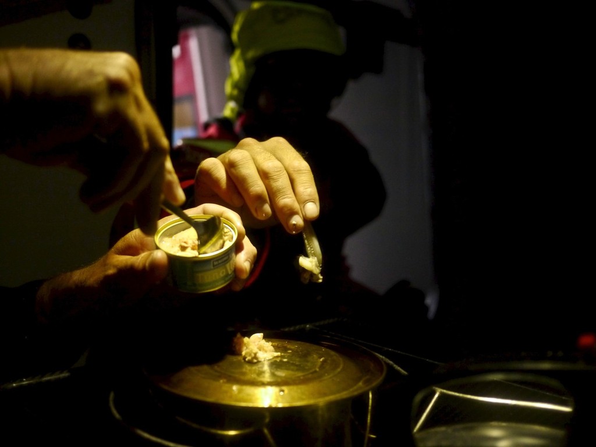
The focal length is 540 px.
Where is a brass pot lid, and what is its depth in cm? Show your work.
Position in the image: (280, 376)
Edges: (155, 385), (383, 367)
Apparent span = sqrt((383 - 155)^2 + (385 - 367)^2) = 229 px
Physical span: about 19.5 cm
Distance from the camera = focal length * physical span / apparent span = 540 * 19.5 / 229 = 46.0 cm
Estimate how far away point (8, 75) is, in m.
0.38
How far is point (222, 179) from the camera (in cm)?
62.0
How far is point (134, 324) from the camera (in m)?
0.68
